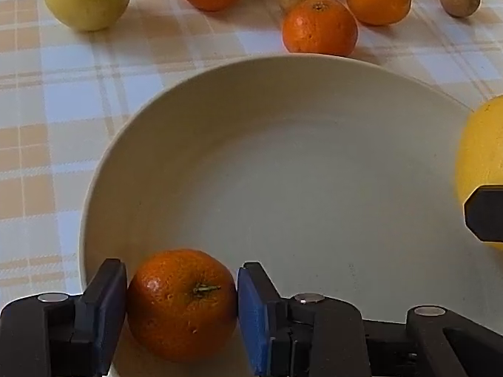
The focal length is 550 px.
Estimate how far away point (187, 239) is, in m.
0.200
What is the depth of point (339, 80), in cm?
24.4
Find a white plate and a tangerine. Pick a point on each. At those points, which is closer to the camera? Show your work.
White plate: pixel (309, 167), depth: about 22.8 cm
Tangerine: pixel (314, 24), depth: about 26.9 cm
Comparison: 22.8 < 26.9
Closer to the camera: white plate
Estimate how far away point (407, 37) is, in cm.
31.8
